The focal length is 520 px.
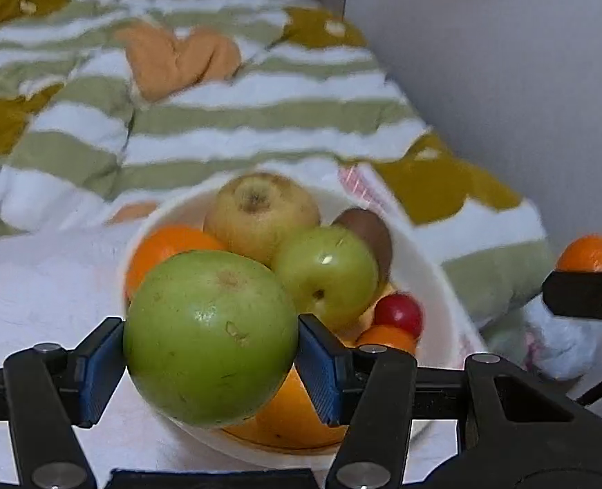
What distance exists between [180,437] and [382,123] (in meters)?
0.670

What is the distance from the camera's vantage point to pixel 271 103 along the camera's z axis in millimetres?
807

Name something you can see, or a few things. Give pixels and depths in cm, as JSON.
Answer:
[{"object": "big green apple", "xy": [210, 338], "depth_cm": 12.4}]

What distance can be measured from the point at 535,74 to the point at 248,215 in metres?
0.719

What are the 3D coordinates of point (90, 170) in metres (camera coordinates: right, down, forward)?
(-0.258, -0.091, 0.594)

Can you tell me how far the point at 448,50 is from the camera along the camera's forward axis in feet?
3.224

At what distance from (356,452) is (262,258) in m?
0.216

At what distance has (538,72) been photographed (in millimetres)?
785

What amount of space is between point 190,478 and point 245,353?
0.062 m

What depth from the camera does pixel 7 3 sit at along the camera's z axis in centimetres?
87.9

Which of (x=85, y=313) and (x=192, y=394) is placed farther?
(x=85, y=313)

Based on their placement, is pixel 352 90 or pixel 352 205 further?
pixel 352 90

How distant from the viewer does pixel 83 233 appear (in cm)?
34.5

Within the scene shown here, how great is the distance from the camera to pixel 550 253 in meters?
0.587

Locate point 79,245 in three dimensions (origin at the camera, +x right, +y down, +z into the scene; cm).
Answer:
(-14.9, 0.2, 32.8)

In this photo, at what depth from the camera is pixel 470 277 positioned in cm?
54.6

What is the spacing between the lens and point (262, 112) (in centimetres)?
79.2

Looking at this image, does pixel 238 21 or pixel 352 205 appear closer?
pixel 352 205
